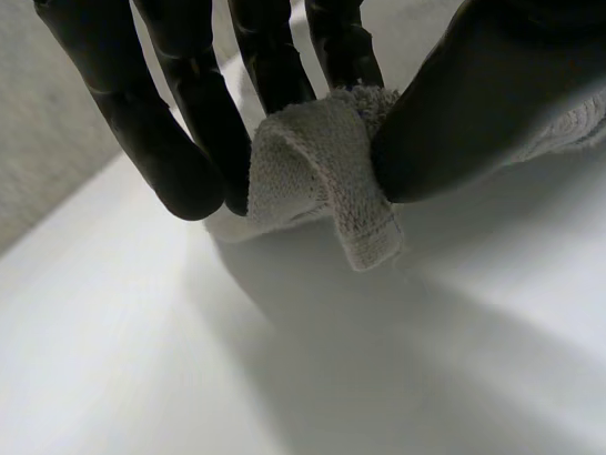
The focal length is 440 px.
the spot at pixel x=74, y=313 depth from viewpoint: 32 centimeters
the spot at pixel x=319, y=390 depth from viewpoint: 17 centimeters
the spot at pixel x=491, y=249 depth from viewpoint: 16 centimeters
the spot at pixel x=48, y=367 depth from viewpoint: 28 centimeters
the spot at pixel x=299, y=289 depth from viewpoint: 21 centimeters
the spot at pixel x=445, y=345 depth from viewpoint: 15 centimeters
